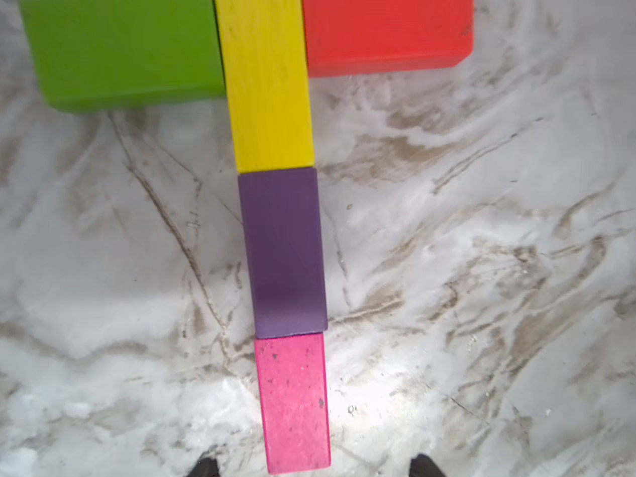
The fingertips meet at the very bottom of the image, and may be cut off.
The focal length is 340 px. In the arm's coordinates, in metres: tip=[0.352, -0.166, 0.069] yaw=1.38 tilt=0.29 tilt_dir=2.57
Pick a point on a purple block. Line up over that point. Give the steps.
Purple block: pixel (285, 252)
Where the gripper would land: (302, 382)
Offset right in the image ≈ -0.006 m
Offset up in the image ≈ 0.052 m
Image right, in the arm's axes = (cos(yaw), sin(yaw)) = (cos(1.38), sin(1.38)) = (0.190, 0.982)
Image up, in the arm's axes = (-sin(yaw), cos(yaw)) = (-0.982, 0.190)
Move = offset right × image right + offset up × image up = -0.006 × (0.190, 0.982) + 0.052 × (-0.982, 0.190) = (-0.052, 0.004) m
Goal = tip + move = (0.352, -0.166) + (-0.052, 0.004) = (0.300, -0.162) m
Length of the move = √((-0.052)² + 0.004²) = 0.052 m
Lined up already (within 0.02 m)? 0.052 ≥ 0.02, so no
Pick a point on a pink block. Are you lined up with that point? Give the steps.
Pink block: pixel (295, 403)
Where the gripper would land: (302, 382)
Offset right in the image ≈ -0.003 m
Offset up in the image ≈ -0.009 m
Image right, in the arm's axes = (cos(yaw), sin(yaw)) = (cos(1.38), sin(1.38)) = (0.190, 0.982)
Image up, in the arm's axes = (-sin(yaw), cos(yaw)) = (-0.982, 0.190)
Move = offset right × image right + offset up × image up = -0.003 × (0.190, 0.982) + (-0.009) × (-0.982, 0.190) = (0.008, -0.005) m
Goal = tip + move = (0.352, -0.166) + (0.008, -0.005) = (0.360, -0.171) m
Length of the move = √(0.008² + (-0.005)²) = 0.009 m
Lined up (within 0.02 m)? 0.009 < 0.02, so yes
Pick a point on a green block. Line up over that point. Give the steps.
Green block: pixel (124, 46)
Where the gripper would land: (302, 382)
Offset right in the image ≈ -0.058 m
Offset up in the image ≈ 0.117 m
Image right, in the arm's axes = (cos(yaw), sin(yaw)) = (cos(1.38), sin(1.38)) = (0.190, 0.982)
Image up, in the arm's axes = (-sin(yaw), cos(yaw)) = (-0.982, 0.190)
Move = offset right × image right + offset up × image up = -0.058 × (0.190, 0.982) + 0.117 × (-0.982, 0.190) = (-0.126, -0.035) m
Goal = tip + move = (0.352, -0.166) + (-0.126, -0.035) = (0.226, -0.201) m
Length of the move = √((-0.126)² + (-0.035)²) = 0.131 m
Lined up already (within 0.02 m)? 0.131 ≥ 0.02, so no
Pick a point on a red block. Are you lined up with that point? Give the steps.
Red block: pixel (388, 17)
Where the gripper would land: (302, 382)
Offset right in the image ≈ 0.031 m
Offset up in the image ≈ 0.128 m
Image right, in the arm's axes = (cos(yaw), sin(yaw)) = (cos(1.38), sin(1.38)) = (0.190, 0.982)
Image up, in the arm's axes = (-sin(yaw), cos(yaw)) = (-0.982, 0.190)
Move = offset right × image right + offset up × image up = 0.031 × (0.190, 0.982) + 0.128 × (-0.982, 0.190) = (-0.120, 0.055) m
Goal = tip + move = (0.352, -0.166) + (-0.120, 0.055) = (0.232, -0.111) m
Length of the move = √((-0.120)² + 0.055²) = 0.132 m
Lined up (within 0.02 m)? 0.132 ≥ 0.02, so no
